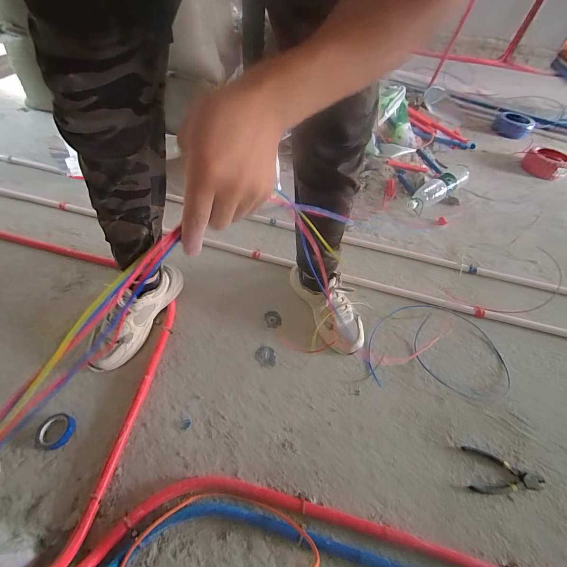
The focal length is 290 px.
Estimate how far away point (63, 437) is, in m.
0.56
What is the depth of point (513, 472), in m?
0.58
